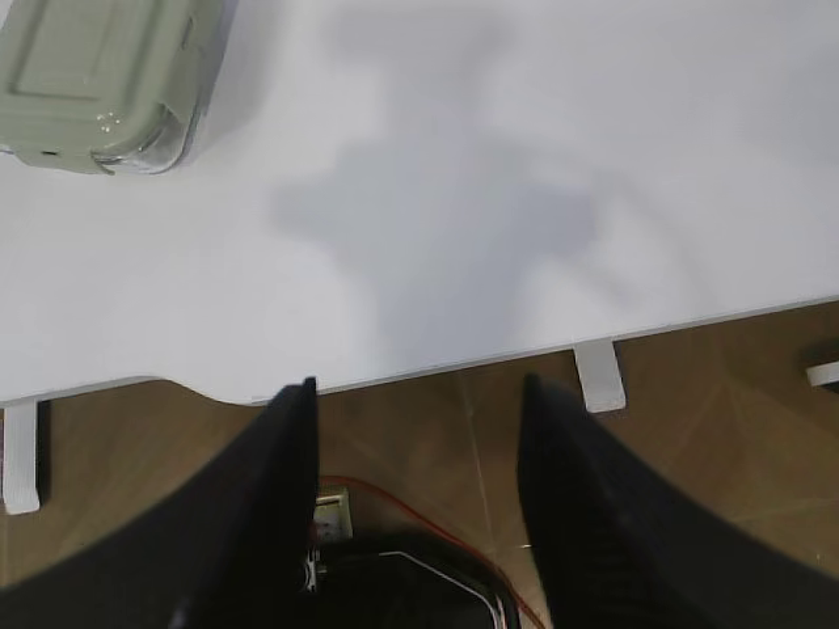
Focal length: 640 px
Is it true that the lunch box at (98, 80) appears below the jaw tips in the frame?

No.

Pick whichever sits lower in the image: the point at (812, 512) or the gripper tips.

The point at (812, 512).

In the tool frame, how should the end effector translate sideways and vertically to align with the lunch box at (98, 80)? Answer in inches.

Left 5.8 in, then up 1.4 in.

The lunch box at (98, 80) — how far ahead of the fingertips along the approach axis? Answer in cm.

22.9 cm.

